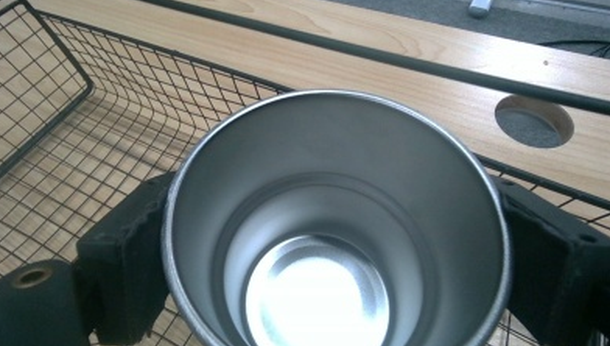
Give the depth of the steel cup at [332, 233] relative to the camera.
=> Roughly 12.1 cm from the viewpoint.
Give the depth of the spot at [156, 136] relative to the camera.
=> Roughly 24.7 cm from the viewpoint.
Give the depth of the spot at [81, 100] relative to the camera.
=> Roughly 27.0 cm from the viewpoint.
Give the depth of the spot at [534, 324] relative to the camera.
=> Roughly 7.2 cm from the viewpoint.
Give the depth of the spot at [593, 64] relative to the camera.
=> Roughly 26.8 cm from the viewpoint.
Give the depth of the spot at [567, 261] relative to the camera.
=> Roughly 6.4 cm from the viewpoint.
